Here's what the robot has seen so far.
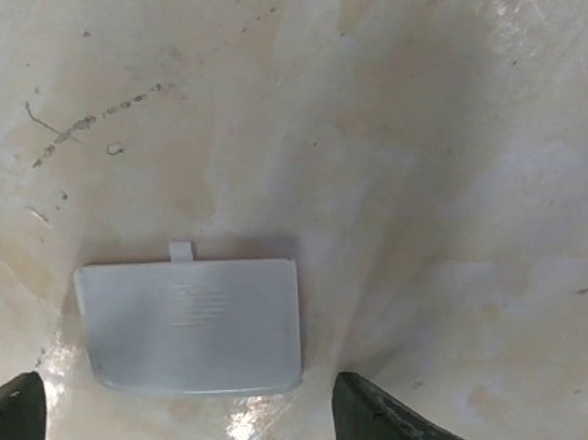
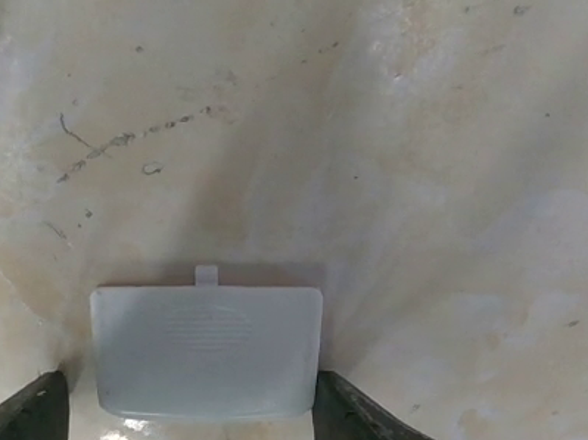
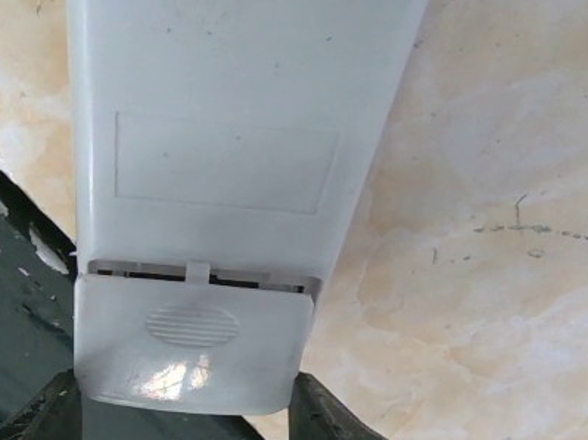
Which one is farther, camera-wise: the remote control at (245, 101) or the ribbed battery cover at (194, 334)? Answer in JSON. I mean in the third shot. {"result": "ribbed battery cover"}
